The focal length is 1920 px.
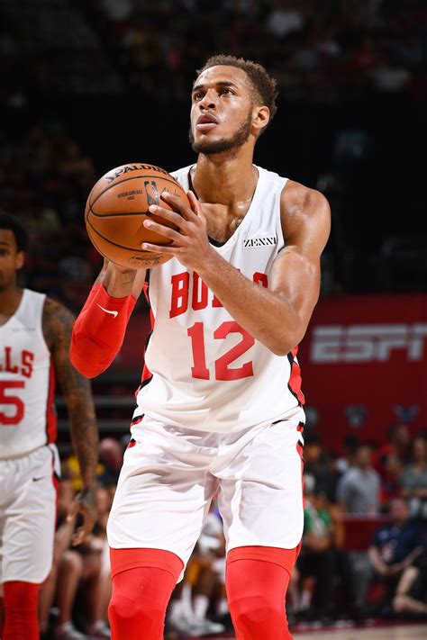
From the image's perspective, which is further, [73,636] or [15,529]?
[73,636]

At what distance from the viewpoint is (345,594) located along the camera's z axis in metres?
18.7

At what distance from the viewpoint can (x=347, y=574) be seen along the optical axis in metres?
18.5

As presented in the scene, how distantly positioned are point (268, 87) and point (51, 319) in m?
2.07

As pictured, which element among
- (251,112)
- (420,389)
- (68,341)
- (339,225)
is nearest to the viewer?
(251,112)

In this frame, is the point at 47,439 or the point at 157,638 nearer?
the point at 157,638

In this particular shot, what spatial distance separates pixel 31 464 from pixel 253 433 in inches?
93.6

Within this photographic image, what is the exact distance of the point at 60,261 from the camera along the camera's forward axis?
915 inches

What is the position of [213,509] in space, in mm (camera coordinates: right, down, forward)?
(4, 1722, 17500)

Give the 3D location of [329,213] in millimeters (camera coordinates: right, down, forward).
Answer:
(435, -399, 7223)

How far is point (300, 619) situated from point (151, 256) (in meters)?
11.6

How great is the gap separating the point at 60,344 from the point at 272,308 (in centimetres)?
329

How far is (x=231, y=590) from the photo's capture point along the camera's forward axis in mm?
6363

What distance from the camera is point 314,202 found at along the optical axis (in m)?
7.22

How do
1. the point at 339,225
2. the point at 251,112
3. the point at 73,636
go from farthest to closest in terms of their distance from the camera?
the point at 339,225 → the point at 73,636 → the point at 251,112

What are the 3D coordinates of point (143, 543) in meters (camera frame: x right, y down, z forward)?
(-0.24, 0.76, 6.50)

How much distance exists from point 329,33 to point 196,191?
2314 centimetres

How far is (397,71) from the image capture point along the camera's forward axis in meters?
29.3

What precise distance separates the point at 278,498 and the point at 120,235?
113 centimetres

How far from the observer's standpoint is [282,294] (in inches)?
251

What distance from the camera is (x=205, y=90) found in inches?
287

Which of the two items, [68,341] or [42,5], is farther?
[42,5]

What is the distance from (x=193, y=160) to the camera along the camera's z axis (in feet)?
87.1
